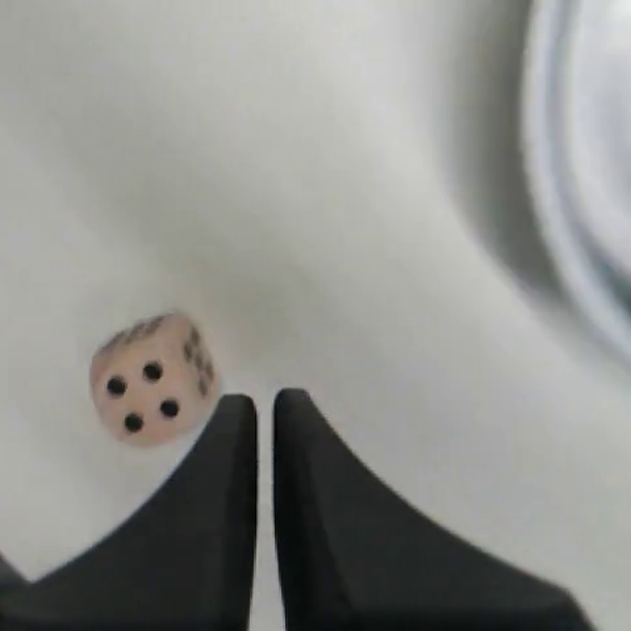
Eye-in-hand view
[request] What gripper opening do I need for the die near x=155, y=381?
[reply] That'd be about 3.8 cm.
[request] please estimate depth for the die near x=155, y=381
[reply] 18.0 cm.
